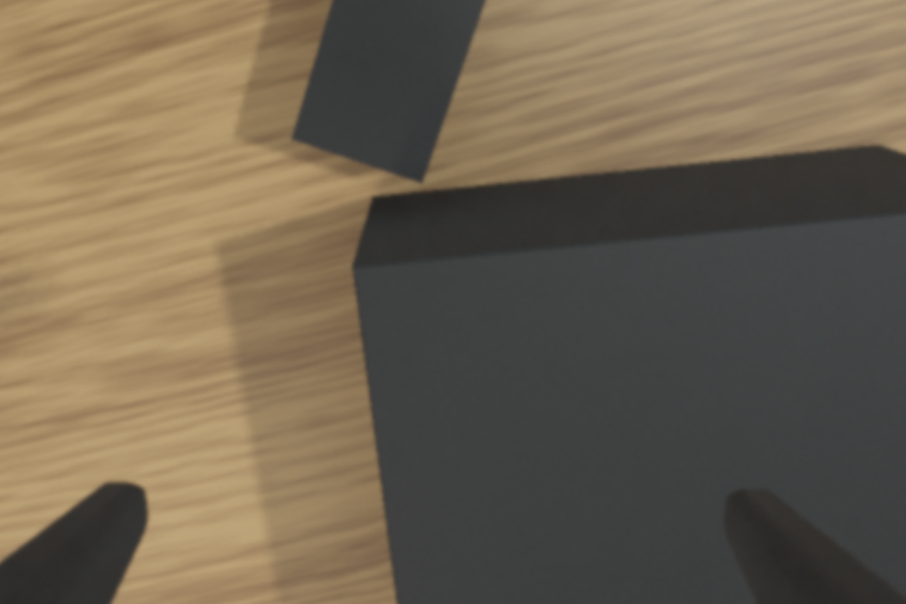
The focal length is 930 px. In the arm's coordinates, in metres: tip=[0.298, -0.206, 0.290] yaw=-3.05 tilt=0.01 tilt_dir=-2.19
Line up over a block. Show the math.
Block: pixel (403, 20)
Spot straight below the gripper: (431, 149)
Offset right in the picture ≈ -0.009 m
Offset up in the picture ≈ 0.047 m
Picture right, in the arm's axes = (cos(yaw), sin(yaw)) = (cos(-3.05), sin(-3.05)) = (-0.996, -0.091)
Picture up, in the arm's axes = (-sin(yaw), cos(yaw)) = (0.091, -0.996)
Move = offset right * picture right + offset up * picture up = -0.009 * (-0.996, -0.091) + 0.047 * (0.091, -0.996) = (0.013, -0.046) m
Target = tip + move = (0.298, -0.206) + (0.013, -0.046) = (0.311, -0.252) m
Length of the move = sqrt(0.013^2 + (-0.046)^2) = 0.048 m
Lined up before moving (within 0.02 m)? 0.048 >= 0.02, so no
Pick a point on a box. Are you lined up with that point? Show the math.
Box: pixel (670, 394)
Spot straight below the gripper: (431, 149)
Offset right in the picture ≈ 0.069 m
Offset up in the picture ≈ -0.055 m
Picture right, in the arm's axes = (cos(yaw), sin(yaw)) = (cos(-3.05), sin(-3.05)) = (-0.996, -0.091)
Picture up, in the arm's axes = (-sin(yaw), cos(yaw)) = (0.091, -0.996)
Move = offset right * picture right + offset up * picture up = 0.069 * (-0.996, -0.091) + (-0.055) * (0.091, -0.996) = (-0.074, 0.049) m
Target = tip + move = (0.298, -0.206) + (-0.074, 0.049) = (0.224, -0.157) m
Length of the move = sqrt((-0.074)^2 + 0.049^2) = 0.089 m
Lined up (within 0.02 m)? 0.089 >= 0.02, so no
